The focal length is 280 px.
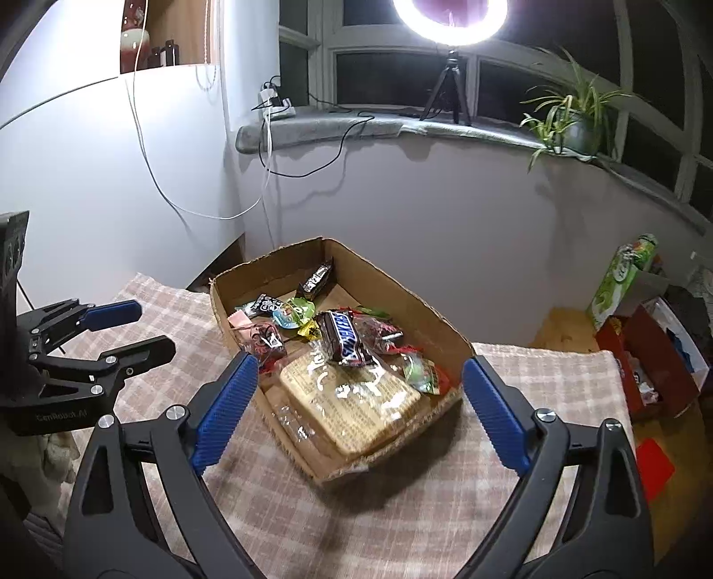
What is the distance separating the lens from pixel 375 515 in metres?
0.158

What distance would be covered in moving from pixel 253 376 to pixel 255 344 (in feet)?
0.526

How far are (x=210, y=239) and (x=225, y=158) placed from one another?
8.90 inches

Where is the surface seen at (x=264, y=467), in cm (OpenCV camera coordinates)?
(-8.1, 16.2, 18.8)

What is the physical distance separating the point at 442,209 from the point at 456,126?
20.3cm

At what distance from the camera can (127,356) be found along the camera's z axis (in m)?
0.115

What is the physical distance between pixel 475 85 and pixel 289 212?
105.0 centimetres

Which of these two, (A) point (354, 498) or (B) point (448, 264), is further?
(B) point (448, 264)

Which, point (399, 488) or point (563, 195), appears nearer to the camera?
point (399, 488)

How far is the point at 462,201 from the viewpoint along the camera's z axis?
0.586m

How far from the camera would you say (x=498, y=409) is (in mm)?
77

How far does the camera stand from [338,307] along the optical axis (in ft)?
1.116

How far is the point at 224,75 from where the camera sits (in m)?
0.501

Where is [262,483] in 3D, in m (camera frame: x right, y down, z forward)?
(-0.081, 0.172, 0.175)

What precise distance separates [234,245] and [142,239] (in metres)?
0.373

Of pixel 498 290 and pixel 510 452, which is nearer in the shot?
pixel 510 452

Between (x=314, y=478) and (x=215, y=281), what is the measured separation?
0.805 feet

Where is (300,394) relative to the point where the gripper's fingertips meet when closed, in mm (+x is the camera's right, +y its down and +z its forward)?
(-48, 56, 80)

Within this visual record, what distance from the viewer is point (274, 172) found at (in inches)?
25.81

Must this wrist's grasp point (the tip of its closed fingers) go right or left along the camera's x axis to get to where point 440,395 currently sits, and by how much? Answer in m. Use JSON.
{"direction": "right", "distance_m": 0.074}

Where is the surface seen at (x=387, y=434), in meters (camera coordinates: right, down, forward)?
(0.023, 0.116, 0.184)

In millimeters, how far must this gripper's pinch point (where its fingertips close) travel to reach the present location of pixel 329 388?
100

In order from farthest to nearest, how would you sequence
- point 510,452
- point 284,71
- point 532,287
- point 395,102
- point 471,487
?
point 395,102 > point 284,71 > point 532,287 > point 471,487 > point 510,452

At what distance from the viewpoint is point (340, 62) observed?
1.041 m

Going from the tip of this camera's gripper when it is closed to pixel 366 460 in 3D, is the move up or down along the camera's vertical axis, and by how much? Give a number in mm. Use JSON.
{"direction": "down", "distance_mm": 75}

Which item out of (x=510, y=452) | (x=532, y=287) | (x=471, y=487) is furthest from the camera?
(x=532, y=287)

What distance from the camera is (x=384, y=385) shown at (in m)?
0.215
